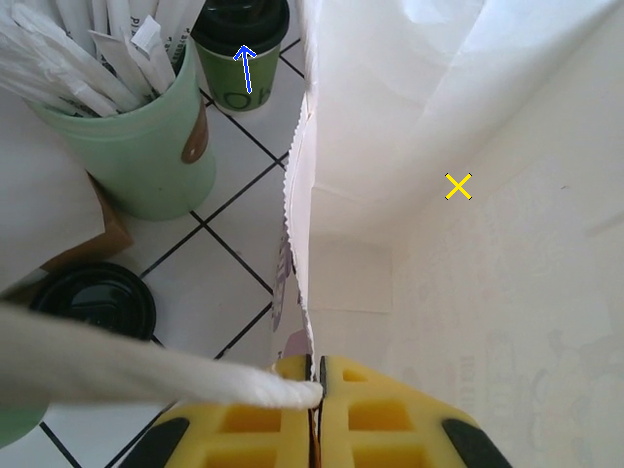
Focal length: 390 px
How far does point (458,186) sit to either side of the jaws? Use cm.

Right: 9.9 centimetres

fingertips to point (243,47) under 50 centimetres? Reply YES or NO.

YES

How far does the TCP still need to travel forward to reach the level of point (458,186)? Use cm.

18.2 centimetres

